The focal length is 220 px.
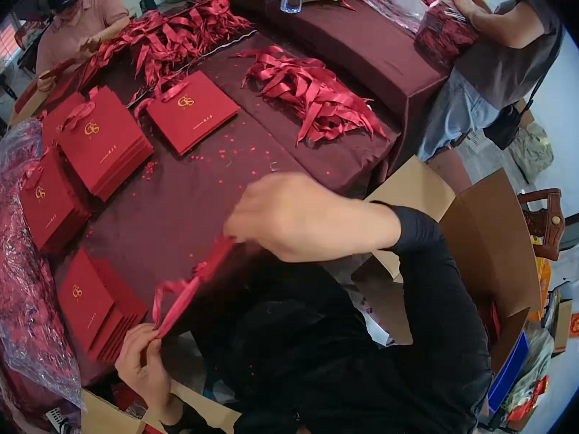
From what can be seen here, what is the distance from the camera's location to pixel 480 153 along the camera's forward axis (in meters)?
1.38

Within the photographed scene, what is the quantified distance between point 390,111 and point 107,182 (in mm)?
618

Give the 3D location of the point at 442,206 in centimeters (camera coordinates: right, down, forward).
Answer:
(42.4, -3.0, 50.8)

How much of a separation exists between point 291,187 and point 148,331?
0.23m

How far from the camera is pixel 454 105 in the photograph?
20.80 inches

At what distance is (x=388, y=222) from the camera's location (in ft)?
0.69

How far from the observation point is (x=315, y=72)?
393 mm

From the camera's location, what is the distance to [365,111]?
413mm

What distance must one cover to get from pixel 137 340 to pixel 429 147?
1054 mm

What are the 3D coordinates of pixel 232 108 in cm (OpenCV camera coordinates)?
(-10.7, -20.6, 37.8)

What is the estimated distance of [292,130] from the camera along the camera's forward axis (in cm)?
39.7

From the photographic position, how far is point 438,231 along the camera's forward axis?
0.28 m

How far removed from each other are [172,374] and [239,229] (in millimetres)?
1153

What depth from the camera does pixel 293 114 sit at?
0.41 meters

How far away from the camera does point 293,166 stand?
0.38m

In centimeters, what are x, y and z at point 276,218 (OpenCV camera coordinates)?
(-1.0, 0.1, 17.0)
